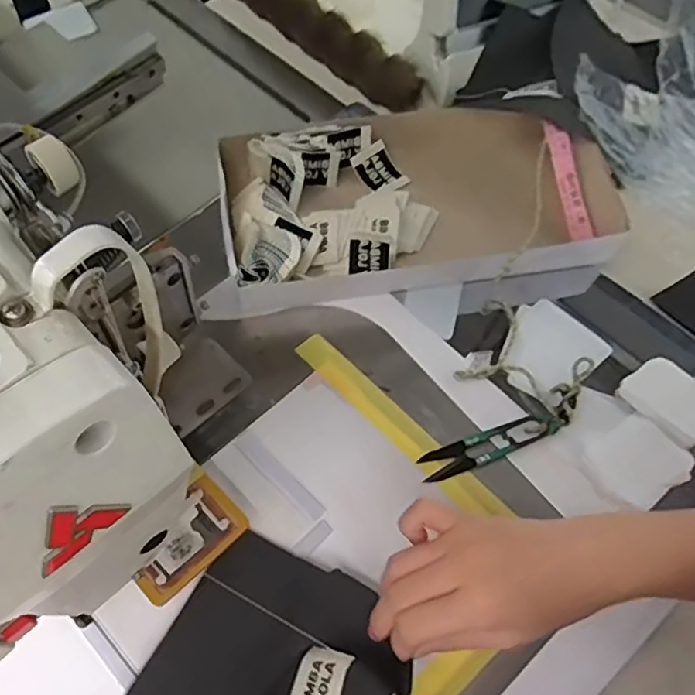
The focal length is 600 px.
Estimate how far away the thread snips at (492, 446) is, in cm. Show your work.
Edge pixels: (434, 471), (568, 422)
Actual size ≈ 10.3 cm
Apparent size = √((568 - 434)² + (471 - 422)²) = 143 px
Depth = focal length · actual size / apparent size = 600 · 10.3 / 143 = 43.2 cm
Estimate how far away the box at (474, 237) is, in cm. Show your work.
Edge pixels: (221, 219), (624, 205)
Actual size ≈ 33.9 cm
Apparent size = √((624 - 221)² + (219 - 205)²) = 403 px
Depth = focal length · actual size / apparent size = 600 · 33.9 / 403 = 50.5 cm
